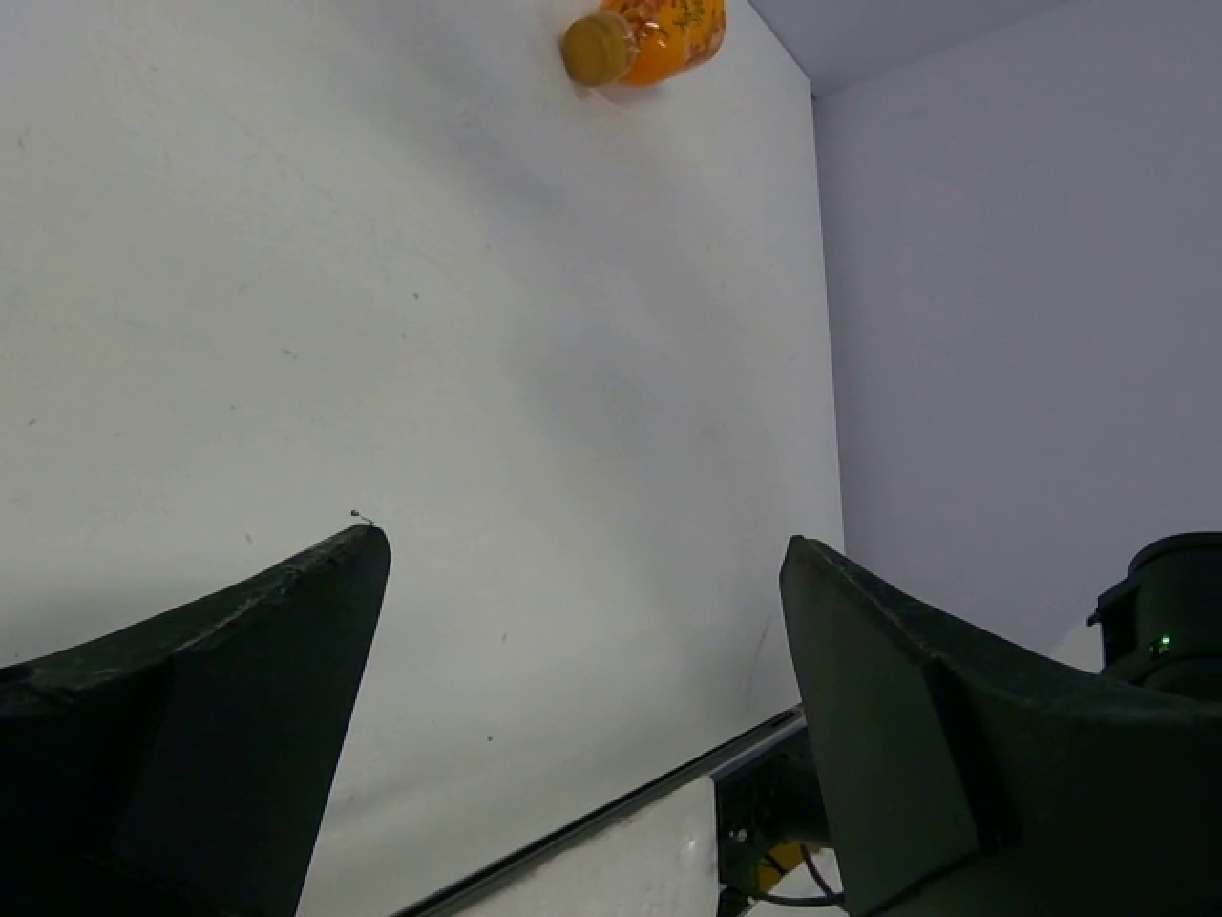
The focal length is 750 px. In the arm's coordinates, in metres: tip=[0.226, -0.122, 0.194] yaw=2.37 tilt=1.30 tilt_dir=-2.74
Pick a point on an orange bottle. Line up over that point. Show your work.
Orange bottle: at (638, 42)
Where the gripper would land: (149, 577)
Error right in the image ≈ 0.224 m
Error up in the image ≈ 0.352 m
Image right, in the arm's axes = (cos(yaw), sin(yaw)) = (cos(2.37), sin(2.37)) = (-0.717, 0.697)
Image up, in the arm's axes = (-sin(yaw), cos(yaw)) = (-0.697, -0.717)
Move = error right × image right + error up × image up = 0.224 × (-0.717, 0.697) + 0.352 × (-0.697, -0.717) = (-0.406, -0.096) m
Goal = tip + move = (0.226, -0.122) + (-0.406, -0.096) = (-0.180, -0.218) m
Length of the move = √((-0.406)² + (-0.096)²) = 0.417 m
Already lined up (within 0.02 m)? 0.417 ≥ 0.02, so no
